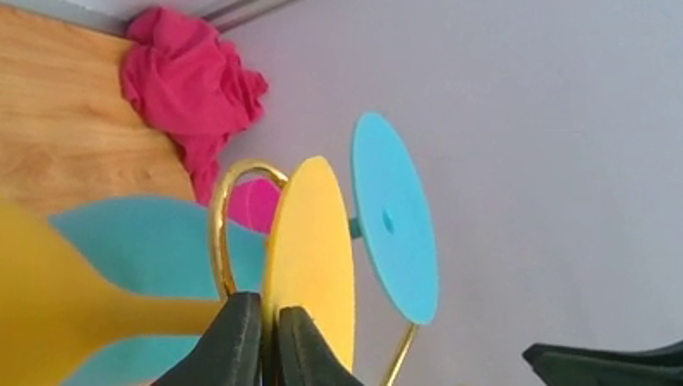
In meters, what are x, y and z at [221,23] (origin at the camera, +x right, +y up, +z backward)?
(-0.142, 0.198, -0.870)

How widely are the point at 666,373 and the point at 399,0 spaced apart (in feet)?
1.67

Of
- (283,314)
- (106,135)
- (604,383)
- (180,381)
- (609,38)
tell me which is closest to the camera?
(180,381)

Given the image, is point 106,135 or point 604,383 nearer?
point 604,383

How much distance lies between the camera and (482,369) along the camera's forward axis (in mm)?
802

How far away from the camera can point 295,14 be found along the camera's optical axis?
2.823 feet

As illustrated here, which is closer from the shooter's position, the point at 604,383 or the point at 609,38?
the point at 604,383

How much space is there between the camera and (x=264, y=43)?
2.870ft

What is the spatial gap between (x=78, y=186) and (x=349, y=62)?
1.122 ft

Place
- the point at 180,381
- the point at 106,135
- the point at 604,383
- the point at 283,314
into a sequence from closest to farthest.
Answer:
the point at 180,381 → the point at 283,314 → the point at 604,383 → the point at 106,135

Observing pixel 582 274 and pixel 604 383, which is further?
pixel 582 274

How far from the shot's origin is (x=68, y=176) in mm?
631

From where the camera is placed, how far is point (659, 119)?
0.74 m

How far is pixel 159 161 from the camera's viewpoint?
780mm

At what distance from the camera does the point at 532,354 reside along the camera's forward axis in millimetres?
462

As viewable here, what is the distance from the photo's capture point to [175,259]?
0.909 ft

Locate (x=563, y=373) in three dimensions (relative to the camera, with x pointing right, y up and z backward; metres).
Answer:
(0.130, -0.107, -0.452)

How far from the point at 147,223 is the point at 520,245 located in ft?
1.86

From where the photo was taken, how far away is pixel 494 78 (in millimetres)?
792

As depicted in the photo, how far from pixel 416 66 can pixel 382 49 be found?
44 mm

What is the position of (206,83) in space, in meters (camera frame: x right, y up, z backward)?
(-0.147, 0.117, -0.795)

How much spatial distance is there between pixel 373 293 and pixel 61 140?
37.8 cm

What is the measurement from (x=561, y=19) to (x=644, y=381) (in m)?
0.43
